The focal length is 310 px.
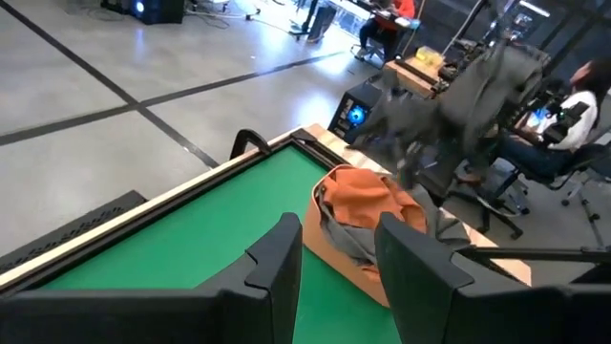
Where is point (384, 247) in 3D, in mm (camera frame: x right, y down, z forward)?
(23, 21, 93)

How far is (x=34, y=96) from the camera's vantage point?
1839 millimetres

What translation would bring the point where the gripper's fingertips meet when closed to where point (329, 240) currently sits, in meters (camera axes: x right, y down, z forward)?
(0.028, 0.097, 0.447)

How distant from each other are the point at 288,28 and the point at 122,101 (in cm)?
343.8

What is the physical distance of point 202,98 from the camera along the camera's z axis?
8.244ft

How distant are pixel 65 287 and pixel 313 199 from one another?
39.5cm

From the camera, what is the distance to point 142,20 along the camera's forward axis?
3.199 meters

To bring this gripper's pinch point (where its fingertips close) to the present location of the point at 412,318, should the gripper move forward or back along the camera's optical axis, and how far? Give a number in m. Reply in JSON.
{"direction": "back", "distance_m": 0.035}

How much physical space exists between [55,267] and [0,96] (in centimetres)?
202.1

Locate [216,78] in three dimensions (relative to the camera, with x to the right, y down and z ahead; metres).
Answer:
(-0.853, -0.895, 2.851)

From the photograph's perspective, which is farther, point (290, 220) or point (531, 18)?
point (531, 18)

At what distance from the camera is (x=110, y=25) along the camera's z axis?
2.918 meters

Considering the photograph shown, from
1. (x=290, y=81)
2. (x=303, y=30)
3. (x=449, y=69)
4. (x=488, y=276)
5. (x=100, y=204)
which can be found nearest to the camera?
(x=488, y=276)

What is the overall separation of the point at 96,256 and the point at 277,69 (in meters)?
3.368

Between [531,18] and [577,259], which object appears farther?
[531,18]

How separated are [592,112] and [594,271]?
2017 mm

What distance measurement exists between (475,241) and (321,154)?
19.75 inches

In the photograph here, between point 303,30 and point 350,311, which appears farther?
point 303,30

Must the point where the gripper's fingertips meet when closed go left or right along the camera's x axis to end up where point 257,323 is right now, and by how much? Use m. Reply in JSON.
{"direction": "left", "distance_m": 0.018}

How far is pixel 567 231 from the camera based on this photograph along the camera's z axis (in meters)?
3.196

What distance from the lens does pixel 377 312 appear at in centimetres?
57.6

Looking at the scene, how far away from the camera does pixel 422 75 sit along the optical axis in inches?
87.87

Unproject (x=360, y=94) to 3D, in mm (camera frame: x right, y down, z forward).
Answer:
(470, -738, 2797)

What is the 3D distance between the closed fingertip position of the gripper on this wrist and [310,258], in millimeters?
530

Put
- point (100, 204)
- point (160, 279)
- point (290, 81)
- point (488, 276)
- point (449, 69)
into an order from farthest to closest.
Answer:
1. point (290, 81)
2. point (449, 69)
3. point (100, 204)
4. point (160, 279)
5. point (488, 276)

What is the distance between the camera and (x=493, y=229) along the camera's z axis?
2705mm

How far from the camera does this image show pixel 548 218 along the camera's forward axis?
3291mm
